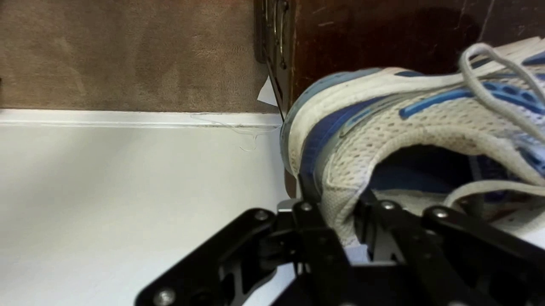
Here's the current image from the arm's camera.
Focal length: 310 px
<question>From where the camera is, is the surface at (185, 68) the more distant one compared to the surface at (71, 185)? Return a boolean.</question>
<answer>True</answer>
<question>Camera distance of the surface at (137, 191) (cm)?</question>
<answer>Approximately 77.2 centimetres</answer>
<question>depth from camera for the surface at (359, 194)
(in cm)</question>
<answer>Approximately 14.1 centimetres</answer>
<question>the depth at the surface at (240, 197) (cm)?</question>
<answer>Approximately 77.5 centimetres</answer>
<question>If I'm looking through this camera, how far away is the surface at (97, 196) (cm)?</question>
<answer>Approximately 74.8 centimetres</answer>
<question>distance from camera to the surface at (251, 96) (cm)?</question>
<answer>Approximately 113.2 centimetres</answer>
